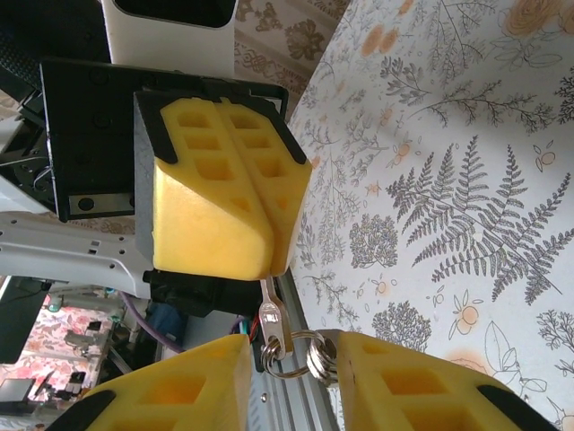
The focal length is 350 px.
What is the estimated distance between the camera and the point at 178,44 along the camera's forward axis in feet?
0.44

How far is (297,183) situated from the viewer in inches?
4.24

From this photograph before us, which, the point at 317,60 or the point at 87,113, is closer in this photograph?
the point at 87,113

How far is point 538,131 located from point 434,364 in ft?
0.64

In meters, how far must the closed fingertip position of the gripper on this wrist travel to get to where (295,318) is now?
0.31

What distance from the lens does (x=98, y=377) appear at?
3095mm

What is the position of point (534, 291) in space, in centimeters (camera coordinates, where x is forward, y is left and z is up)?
(18.1, -12.7, -4.0)

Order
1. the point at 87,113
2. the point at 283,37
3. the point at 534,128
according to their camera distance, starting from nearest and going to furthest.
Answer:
the point at 87,113
the point at 534,128
the point at 283,37

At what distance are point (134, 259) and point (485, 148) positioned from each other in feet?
1.15

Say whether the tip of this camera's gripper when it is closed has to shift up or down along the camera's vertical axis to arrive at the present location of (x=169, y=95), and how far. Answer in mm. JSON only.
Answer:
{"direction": "up", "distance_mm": 76}

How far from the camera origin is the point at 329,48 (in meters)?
0.55

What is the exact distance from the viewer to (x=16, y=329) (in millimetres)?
845

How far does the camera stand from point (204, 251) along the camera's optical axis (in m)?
0.10

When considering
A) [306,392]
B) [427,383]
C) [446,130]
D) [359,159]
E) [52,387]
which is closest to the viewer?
[427,383]

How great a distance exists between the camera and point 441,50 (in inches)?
12.00

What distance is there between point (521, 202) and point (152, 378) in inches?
8.35

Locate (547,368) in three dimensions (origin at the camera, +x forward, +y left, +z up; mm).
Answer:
(165, -123, -73)

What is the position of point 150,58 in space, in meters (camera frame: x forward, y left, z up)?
(0.135, 0.054, 0.061)

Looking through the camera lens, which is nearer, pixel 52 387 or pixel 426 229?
pixel 426 229

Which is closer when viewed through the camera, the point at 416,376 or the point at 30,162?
the point at 416,376

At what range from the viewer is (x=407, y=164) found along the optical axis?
0.30 m

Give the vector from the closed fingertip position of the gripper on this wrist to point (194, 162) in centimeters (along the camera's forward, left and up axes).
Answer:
(0.3, 2.8, 5.0)

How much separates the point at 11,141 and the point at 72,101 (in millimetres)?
159

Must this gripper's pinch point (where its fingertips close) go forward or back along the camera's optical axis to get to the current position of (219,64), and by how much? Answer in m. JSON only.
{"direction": "forward", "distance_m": 0.052}

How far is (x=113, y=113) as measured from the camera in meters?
0.13

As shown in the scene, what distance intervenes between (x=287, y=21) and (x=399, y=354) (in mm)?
636

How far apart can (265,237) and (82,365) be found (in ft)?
12.54
